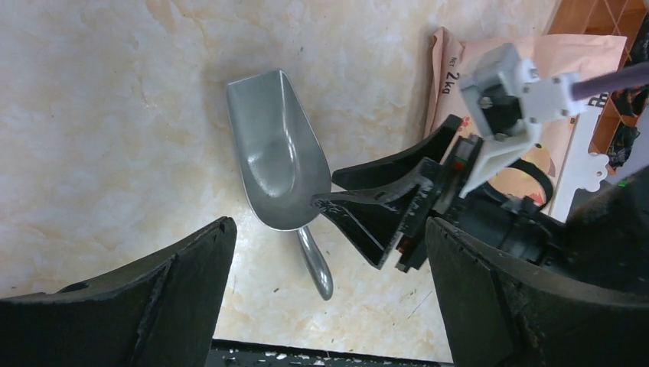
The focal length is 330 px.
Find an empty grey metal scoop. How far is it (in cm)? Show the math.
Pixel: (277, 157)
Endpoints: (257, 75), (319, 293)
Apparent size = √((319 - 257)² + (293 - 75)²) = 227 px
True size ≈ 21.8 cm
Depth = focal length × true size / apparent size = 330 × 21.8 / 227 = 31.7 cm
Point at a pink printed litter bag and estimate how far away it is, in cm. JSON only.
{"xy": [566, 57], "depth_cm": 36.7}
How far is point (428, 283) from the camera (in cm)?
49.6
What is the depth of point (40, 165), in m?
0.227
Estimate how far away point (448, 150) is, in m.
0.235
